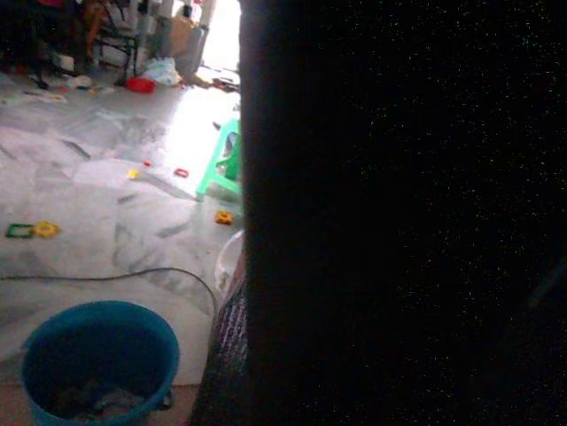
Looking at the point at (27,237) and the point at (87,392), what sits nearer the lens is the point at (87,392).
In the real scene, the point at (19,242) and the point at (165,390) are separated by eighty-one centimetres, point to point.
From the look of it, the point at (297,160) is five centimetres from the camera.
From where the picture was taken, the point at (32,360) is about sixty-four centimetres away.
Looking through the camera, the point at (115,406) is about seventy-nine centimetres away.
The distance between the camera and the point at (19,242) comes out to one hundred ten centimetres.
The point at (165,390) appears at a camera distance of sixty-one centimetres.
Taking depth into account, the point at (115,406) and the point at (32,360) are twenty-three centimetres apart.
